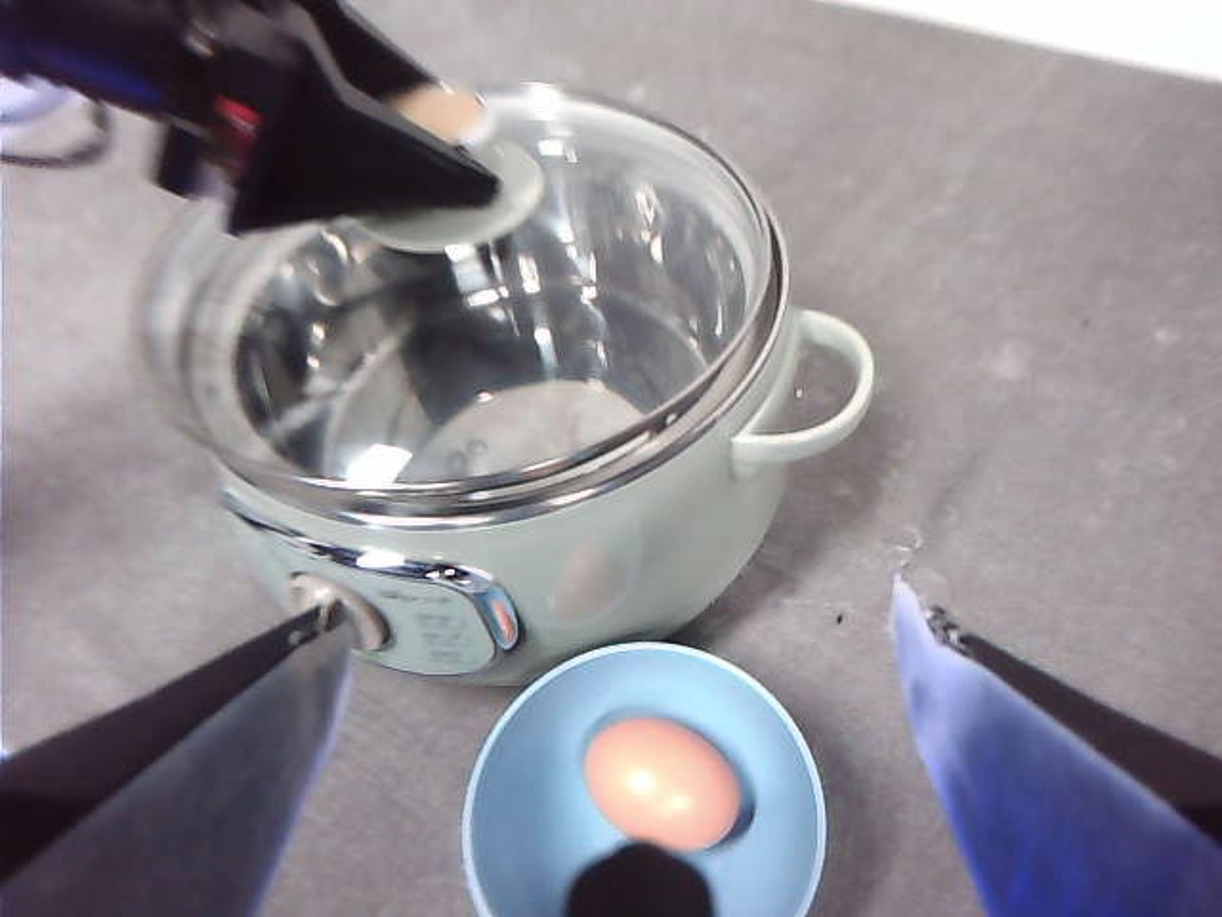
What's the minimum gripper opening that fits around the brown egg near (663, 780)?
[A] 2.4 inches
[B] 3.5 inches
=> A
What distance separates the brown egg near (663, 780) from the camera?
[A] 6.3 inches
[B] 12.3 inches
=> B
